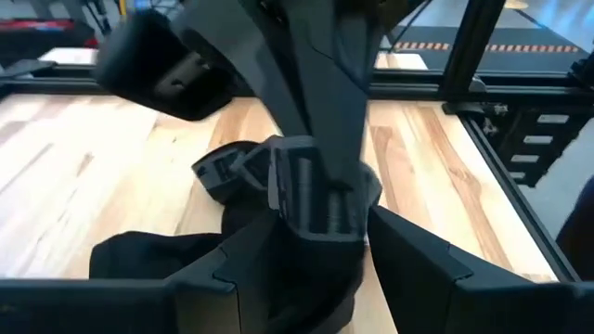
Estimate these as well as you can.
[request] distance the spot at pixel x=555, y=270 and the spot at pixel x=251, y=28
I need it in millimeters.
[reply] About 342 mm
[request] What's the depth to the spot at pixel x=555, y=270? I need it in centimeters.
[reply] About 27.8 cm
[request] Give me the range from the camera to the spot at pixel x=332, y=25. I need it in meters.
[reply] About 0.087 m
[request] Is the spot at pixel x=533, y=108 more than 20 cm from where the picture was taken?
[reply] Yes
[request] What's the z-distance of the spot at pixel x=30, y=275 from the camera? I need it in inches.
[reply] About 10.7 in
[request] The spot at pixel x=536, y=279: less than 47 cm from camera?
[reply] Yes
